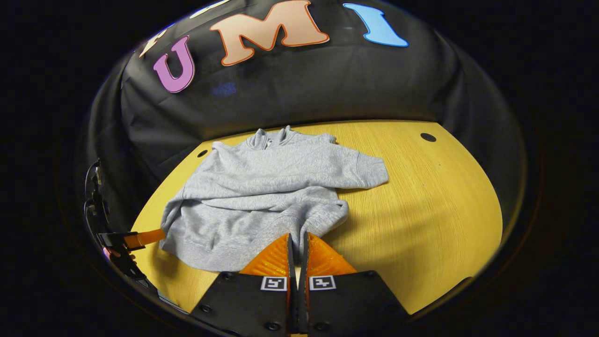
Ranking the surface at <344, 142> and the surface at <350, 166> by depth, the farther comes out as the surface at <344, 142>.
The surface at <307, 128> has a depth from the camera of 47.5 cm.
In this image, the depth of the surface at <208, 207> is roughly 27.0 cm.
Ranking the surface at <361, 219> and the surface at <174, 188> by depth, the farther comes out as the surface at <174, 188>.
